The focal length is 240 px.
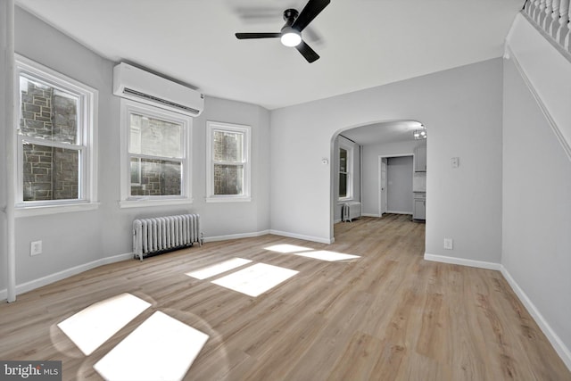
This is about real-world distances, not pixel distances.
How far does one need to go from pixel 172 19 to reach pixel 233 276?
9.38ft

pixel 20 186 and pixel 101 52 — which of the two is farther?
pixel 101 52

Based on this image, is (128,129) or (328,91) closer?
(128,129)

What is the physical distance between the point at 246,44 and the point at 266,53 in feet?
0.95

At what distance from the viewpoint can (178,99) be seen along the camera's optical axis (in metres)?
3.74

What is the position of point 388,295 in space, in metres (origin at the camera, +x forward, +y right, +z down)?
(2.38, 1.04, 1.06)

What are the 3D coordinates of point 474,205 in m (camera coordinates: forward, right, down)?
(3.16, 2.53, 0.20)

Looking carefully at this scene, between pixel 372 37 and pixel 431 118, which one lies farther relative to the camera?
pixel 431 118

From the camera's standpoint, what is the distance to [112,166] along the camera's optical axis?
3279 millimetres

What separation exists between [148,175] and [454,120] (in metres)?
4.63

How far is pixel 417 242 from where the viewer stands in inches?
183

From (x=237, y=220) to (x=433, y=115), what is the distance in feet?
12.5

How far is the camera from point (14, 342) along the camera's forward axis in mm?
1625

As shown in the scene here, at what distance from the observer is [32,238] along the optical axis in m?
2.44

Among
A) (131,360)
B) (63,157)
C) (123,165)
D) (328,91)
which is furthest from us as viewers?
(328,91)

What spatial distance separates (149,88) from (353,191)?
6.56 metres

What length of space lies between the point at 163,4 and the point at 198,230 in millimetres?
3156

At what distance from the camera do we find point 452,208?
3301 mm

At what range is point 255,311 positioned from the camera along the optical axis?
2057 millimetres

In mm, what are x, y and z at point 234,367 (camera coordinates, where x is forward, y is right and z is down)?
(1418, -309, 1064)

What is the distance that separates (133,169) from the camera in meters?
3.58

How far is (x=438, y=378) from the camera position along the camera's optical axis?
1.34 m

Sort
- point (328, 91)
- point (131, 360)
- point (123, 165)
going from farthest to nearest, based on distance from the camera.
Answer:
point (328, 91) → point (123, 165) → point (131, 360)
